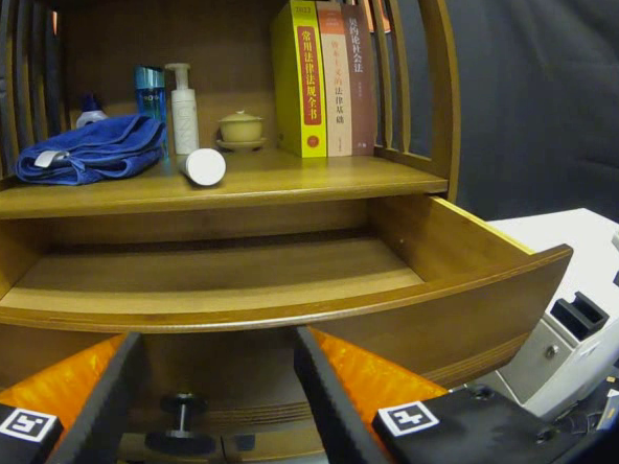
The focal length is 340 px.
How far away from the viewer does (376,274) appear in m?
0.415

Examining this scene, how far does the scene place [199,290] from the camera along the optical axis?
1.220 ft

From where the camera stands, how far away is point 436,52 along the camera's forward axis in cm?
31.3

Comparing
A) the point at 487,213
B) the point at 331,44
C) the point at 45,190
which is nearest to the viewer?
the point at 45,190

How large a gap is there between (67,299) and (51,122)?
368 millimetres

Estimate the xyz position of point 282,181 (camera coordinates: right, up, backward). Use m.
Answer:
(-0.027, 0.060, -0.346)

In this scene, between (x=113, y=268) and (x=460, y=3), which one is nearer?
(x=113, y=268)

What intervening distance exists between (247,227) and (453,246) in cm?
29.9

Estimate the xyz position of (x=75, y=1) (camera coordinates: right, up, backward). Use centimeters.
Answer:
(-38.9, 47.9, -35.0)

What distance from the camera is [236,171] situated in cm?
38.9

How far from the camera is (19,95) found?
322mm

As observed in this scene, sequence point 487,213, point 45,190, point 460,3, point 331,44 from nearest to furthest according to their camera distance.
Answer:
point 45,190
point 331,44
point 460,3
point 487,213

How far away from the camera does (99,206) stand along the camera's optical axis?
0.871ft

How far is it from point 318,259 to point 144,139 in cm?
29.7

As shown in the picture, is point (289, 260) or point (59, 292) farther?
point (289, 260)

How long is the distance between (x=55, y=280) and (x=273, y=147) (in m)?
0.448

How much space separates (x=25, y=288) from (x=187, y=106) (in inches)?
17.08

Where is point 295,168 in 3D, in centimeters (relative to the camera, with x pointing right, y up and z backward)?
(-1.6, 8.8, -40.8)

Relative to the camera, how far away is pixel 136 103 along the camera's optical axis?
51.4cm

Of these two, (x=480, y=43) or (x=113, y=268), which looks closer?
(x=113, y=268)

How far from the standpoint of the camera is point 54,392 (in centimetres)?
7.8

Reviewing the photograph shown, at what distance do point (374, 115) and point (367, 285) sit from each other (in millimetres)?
293

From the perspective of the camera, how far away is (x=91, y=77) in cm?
46.3
